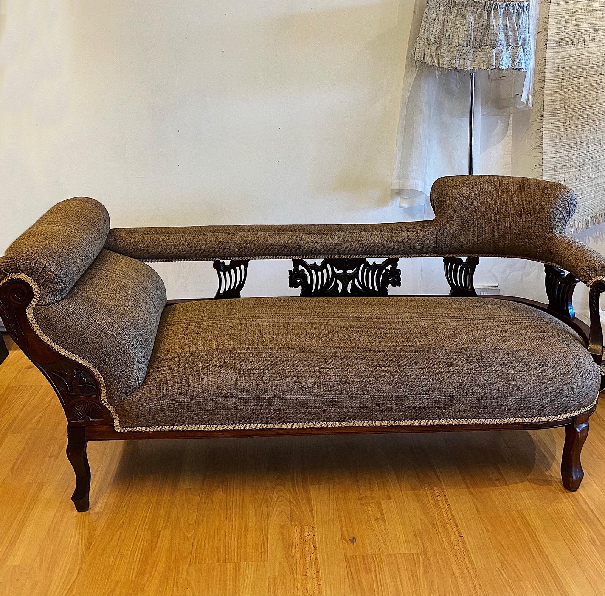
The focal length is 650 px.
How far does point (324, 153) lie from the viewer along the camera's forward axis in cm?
274

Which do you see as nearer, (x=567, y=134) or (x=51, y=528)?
(x=51, y=528)

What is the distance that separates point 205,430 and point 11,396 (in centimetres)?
108

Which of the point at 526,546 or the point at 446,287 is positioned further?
the point at 446,287

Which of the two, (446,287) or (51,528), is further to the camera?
(446,287)

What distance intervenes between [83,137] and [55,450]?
1.32 meters

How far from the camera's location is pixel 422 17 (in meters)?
2.50

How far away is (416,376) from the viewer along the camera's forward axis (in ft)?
5.34

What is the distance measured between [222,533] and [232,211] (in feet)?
4.98

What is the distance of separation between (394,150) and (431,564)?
5.67 ft

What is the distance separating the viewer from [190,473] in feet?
6.23

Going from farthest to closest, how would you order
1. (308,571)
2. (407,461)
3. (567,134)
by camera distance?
(567,134) → (407,461) → (308,571)

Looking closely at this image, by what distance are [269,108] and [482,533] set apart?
5.96 feet

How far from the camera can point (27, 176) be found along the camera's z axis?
273 cm

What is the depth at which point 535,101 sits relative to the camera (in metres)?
2.60

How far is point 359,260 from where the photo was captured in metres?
2.12

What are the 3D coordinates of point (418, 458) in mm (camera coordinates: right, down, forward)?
(349, 483, 1947)

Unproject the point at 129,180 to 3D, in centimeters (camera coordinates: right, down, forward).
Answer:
(-73, -50, 275)

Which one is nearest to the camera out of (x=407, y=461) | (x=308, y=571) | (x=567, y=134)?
(x=308, y=571)

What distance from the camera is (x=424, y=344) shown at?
5.59 ft

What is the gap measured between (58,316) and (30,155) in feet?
4.93

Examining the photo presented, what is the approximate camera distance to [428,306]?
1.96m

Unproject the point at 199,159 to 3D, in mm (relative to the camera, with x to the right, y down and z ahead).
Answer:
(-435, -581, 2730)
